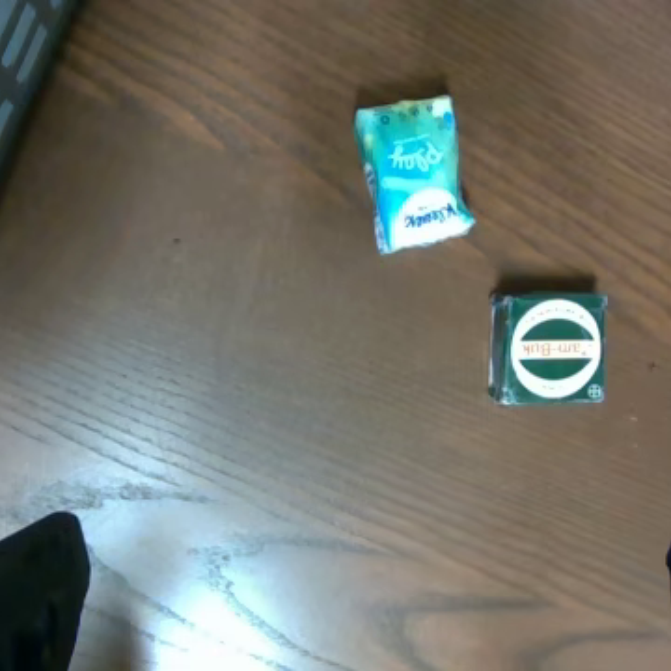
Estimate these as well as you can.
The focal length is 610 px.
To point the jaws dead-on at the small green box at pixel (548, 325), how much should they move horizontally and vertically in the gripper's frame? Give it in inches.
The gripper should go 3.9 in right and 2.9 in down.
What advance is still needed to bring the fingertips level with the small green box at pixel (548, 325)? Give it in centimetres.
24.0 cm in the pointing direction.
